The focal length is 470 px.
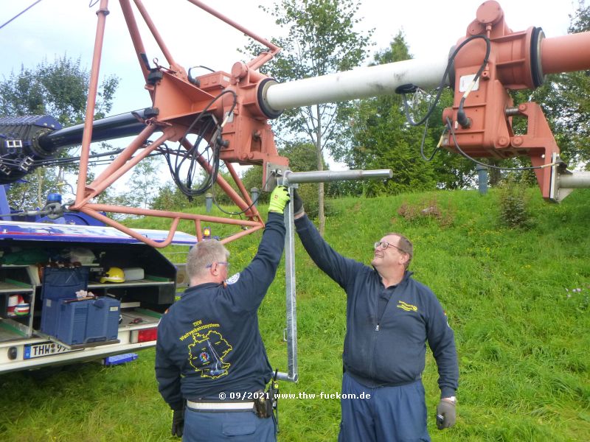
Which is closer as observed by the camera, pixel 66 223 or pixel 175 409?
pixel 175 409

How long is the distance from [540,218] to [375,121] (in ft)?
39.2

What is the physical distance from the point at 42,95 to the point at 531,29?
1558 cm

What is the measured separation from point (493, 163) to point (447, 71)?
50.5 feet

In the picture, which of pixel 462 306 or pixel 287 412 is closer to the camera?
pixel 287 412

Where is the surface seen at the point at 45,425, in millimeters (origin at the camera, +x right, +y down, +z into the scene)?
(-2321, 1903, 4352)

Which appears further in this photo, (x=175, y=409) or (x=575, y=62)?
(x=175, y=409)

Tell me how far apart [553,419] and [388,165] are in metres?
13.2

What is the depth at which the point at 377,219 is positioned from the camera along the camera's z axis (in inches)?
455

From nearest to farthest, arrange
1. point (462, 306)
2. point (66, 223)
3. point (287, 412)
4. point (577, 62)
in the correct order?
point (577, 62), point (287, 412), point (66, 223), point (462, 306)

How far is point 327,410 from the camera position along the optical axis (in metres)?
4.62

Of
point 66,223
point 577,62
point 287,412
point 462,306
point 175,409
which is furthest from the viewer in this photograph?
point 462,306

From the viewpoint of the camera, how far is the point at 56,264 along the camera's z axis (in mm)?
4238

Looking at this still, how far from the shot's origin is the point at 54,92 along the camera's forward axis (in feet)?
47.5

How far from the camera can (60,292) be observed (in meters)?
4.09

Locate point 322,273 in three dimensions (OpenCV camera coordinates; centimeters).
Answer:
(54, 103, 915)

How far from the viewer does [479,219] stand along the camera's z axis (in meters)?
9.91

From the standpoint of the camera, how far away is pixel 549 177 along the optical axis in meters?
2.22

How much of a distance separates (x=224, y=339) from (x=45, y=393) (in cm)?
363

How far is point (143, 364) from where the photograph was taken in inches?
237

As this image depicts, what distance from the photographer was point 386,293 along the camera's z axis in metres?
3.08

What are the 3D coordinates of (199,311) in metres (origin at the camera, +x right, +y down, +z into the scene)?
(-0.51, 0.49, 2.51)

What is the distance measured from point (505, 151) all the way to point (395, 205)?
32.5 feet
